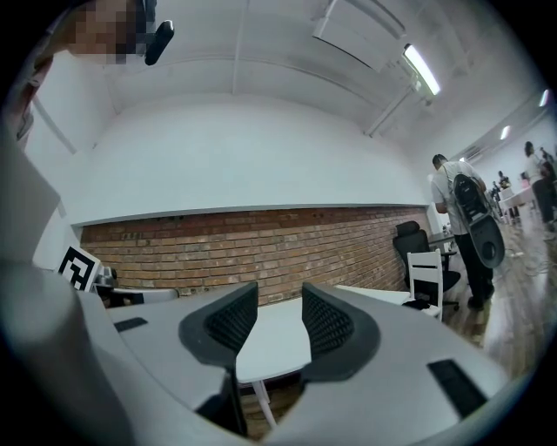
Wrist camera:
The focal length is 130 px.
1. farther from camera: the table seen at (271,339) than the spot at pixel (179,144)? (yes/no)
No
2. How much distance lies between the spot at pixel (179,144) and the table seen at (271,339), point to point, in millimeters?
Around 1430 millimeters.
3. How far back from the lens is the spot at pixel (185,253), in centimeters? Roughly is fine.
77 centimeters, roughly.
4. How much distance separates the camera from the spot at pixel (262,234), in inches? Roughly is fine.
Roughly 38 inches from the viewpoint.
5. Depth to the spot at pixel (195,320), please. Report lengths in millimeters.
It's roughly 50 millimeters from the lens.
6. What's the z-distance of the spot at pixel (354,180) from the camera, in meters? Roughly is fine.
I'd estimate 1.24 meters.
